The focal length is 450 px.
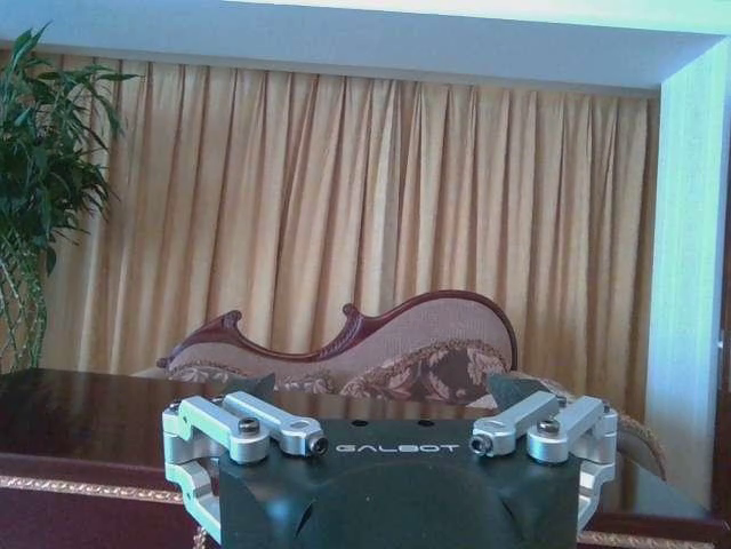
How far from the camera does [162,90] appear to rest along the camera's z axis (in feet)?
9.07

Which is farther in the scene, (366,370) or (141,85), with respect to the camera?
(141,85)

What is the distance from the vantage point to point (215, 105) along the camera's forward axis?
276.2 cm

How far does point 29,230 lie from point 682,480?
10.310ft

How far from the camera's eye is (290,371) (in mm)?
2086

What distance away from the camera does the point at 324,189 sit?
272.7 cm

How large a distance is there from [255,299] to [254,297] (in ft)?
0.04

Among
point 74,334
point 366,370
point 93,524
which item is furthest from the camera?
point 74,334

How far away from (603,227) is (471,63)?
50.56 inches

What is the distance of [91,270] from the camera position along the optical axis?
2701 millimetres

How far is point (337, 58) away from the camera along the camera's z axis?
244.6 cm

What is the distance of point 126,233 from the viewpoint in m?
2.73

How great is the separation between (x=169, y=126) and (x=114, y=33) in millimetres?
553

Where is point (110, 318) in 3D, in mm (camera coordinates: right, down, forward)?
(-1525, 247, 2704)

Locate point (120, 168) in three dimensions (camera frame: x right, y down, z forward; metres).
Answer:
(-1.485, -0.676, 2.743)

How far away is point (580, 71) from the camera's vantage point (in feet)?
7.71

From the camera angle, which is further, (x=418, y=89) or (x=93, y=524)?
(x=418, y=89)

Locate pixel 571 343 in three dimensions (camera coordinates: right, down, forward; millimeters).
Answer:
(1265, 394, 2667)

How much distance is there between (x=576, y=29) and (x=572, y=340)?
166.6 cm

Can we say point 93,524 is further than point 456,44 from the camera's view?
No

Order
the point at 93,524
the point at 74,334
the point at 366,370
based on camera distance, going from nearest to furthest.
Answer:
the point at 93,524 → the point at 366,370 → the point at 74,334

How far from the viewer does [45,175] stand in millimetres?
2014

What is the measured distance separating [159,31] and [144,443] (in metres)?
2.37
